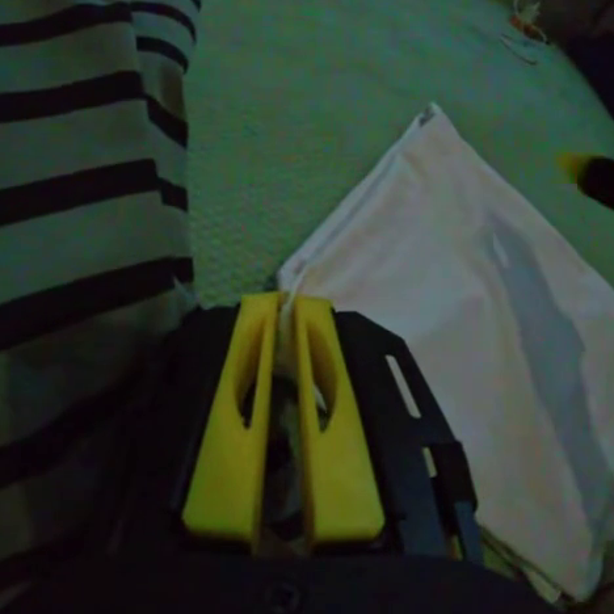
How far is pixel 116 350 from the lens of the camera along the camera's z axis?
137mm

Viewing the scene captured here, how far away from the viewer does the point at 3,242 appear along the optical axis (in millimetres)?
107

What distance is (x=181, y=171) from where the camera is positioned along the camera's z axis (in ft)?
0.719

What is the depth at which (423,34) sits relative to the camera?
1.719ft

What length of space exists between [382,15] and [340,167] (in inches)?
16.39

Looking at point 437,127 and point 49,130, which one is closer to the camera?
point 49,130

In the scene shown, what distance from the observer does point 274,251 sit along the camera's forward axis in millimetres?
258

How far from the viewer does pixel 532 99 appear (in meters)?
0.625

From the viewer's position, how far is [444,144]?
384 mm

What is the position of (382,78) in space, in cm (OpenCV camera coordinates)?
(9.5, -28.2, 40.1)

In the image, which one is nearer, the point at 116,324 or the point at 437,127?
the point at 116,324

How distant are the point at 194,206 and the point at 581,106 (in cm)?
121.1

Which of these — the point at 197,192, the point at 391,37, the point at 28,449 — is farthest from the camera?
the point at 391,37

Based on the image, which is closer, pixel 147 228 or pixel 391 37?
pixel 147 228

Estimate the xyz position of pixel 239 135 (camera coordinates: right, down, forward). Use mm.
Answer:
(-54, -141, 282)

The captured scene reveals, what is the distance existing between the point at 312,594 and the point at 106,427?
11.6 cm

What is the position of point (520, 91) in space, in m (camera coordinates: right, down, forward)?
(0.440, -0.444, 0.614)

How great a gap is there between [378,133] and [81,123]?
29.4 cm

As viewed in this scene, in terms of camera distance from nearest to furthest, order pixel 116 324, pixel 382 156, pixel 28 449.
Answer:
pixel 28 449
pixel 116 324
pixel 382 156

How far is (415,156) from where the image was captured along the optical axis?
1.158 ft

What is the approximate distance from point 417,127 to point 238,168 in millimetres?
223

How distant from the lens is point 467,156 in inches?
15.59

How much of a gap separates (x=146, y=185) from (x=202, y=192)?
0.101 m
